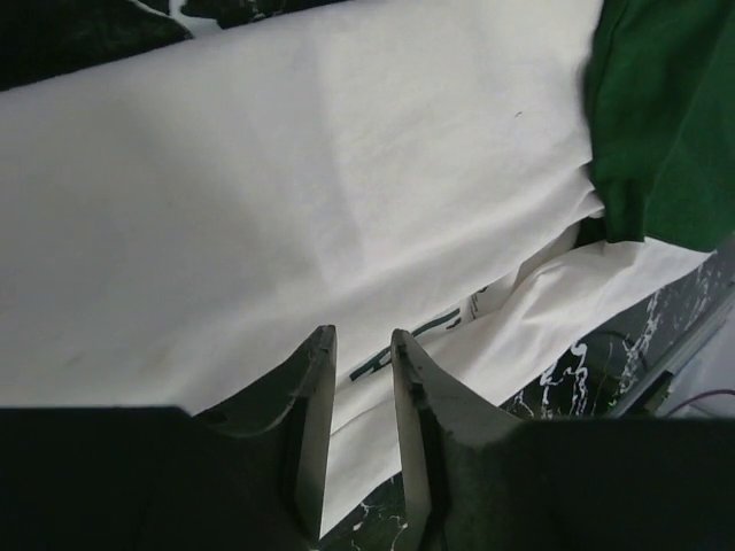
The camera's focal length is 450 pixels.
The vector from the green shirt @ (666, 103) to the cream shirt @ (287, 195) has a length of 198 millimeters.
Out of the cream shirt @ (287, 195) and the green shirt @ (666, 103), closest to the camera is the cream shirt.
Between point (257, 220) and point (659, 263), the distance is 278 millimeters.
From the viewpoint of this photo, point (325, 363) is 114 millimeters away.
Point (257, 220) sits 149 millimeters from the camera.
